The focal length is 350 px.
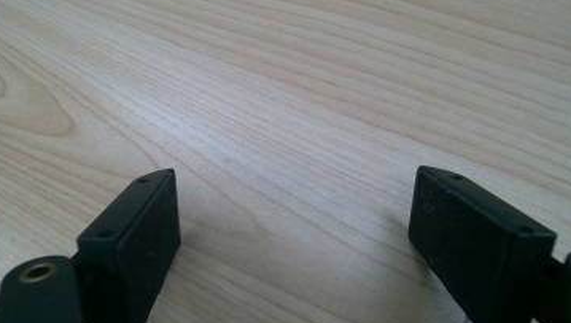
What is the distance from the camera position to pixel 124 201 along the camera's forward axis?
71mm

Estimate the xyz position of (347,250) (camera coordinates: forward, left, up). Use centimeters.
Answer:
(10.6, -1.9, -2.7)

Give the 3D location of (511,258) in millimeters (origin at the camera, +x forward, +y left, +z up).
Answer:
(63, -39, -17)

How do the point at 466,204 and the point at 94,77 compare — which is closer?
the point at 466,204

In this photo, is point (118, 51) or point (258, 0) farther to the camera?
point (258, 0)

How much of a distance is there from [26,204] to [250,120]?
0.261ft

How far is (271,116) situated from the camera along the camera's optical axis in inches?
5.08

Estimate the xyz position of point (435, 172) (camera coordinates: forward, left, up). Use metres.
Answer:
(0.086, -0.036, -0.003)

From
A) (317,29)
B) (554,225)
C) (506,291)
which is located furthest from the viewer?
(317,29)

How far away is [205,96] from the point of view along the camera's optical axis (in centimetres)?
13.2

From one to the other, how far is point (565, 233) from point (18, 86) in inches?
7.92

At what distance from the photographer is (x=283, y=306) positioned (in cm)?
9.6

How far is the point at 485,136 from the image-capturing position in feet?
0.429

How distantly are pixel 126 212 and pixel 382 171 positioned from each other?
0.277ft

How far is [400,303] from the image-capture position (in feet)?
0.325

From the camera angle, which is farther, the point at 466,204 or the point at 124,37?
the point at 124,37

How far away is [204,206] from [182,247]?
0.015 metres

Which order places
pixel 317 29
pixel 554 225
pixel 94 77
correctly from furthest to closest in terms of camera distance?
pixel 317 29, pixel 94 77, pixel 554 225

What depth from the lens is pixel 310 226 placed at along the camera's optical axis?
10.9cm

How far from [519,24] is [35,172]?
0.208 meters

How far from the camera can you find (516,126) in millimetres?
134

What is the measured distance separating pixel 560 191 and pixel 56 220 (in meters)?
0.165

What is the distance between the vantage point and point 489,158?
0.413ft
